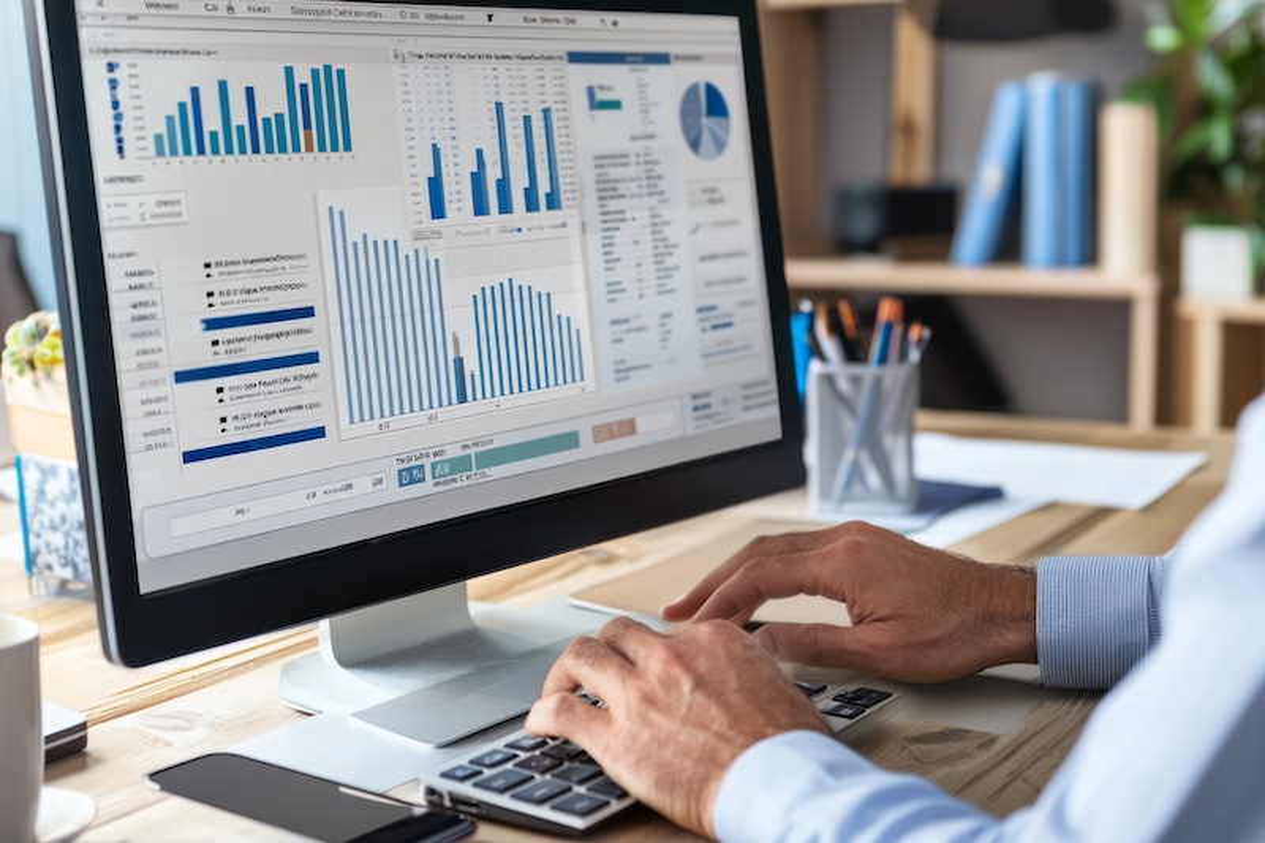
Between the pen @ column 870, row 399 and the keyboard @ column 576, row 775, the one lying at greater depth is the pen.
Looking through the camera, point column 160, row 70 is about 1.12 m away.
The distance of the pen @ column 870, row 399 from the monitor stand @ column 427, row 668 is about 0.51 m.
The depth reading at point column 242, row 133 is 1.15 m.
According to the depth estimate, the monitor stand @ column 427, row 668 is 1.27 m from the camera.
